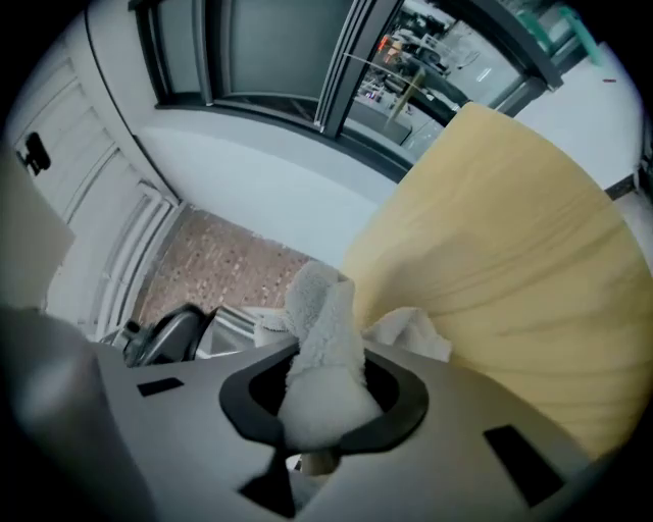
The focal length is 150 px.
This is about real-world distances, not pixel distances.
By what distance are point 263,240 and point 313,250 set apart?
0.60m

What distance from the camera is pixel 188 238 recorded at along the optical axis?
1405mm

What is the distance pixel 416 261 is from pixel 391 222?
0.16 meters

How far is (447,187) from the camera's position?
0.596 feet

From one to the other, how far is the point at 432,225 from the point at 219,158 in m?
1.10

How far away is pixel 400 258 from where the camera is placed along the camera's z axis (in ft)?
0.81

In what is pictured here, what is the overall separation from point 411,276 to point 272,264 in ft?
5.09

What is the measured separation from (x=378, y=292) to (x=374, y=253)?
11.8cm

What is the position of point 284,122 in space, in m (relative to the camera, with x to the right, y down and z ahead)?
(-0.235, -0.763, 0.661)

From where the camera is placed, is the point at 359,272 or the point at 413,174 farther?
the point at 359,272

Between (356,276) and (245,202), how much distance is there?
43.70 inches

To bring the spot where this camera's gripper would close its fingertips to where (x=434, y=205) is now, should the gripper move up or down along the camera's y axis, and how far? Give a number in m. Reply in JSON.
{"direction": "up", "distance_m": 0.140}

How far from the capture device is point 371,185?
0.73 m

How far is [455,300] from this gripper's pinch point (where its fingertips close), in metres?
0.13

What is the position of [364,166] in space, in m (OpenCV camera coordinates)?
(0.206, -0.525, 0.759)

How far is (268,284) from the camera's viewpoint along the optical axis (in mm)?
1528

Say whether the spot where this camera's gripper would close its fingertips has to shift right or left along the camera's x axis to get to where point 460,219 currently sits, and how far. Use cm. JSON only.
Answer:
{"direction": "right", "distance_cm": 16.4}

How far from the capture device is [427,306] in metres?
0.15

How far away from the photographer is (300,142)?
69.3 cm

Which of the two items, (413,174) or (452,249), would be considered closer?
(452,249)

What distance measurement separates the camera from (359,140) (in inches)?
30.29

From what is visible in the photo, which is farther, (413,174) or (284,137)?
(284,137)

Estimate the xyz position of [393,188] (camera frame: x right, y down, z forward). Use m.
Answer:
(0.366, -0.411, 0.772)

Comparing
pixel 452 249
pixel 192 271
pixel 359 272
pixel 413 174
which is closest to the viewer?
pixel 452 249

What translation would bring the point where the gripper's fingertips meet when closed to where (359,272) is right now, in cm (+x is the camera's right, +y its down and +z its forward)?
(9.4, -2.5, 30.4)

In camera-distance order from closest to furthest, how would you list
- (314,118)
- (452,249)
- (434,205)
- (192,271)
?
(452,249) → (434,205) → (314,118) → (192,271)

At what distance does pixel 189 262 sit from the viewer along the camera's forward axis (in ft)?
4.44
